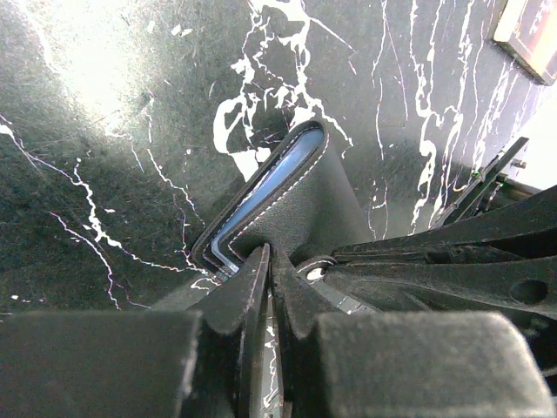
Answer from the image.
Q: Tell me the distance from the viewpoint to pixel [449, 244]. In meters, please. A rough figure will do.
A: 0.13
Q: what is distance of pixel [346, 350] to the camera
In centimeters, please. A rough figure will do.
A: 3
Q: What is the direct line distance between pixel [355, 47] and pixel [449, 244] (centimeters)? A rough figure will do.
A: 10
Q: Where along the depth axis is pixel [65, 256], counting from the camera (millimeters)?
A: 108
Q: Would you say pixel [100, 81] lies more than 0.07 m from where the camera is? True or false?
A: true
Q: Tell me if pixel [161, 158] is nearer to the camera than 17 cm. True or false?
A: true
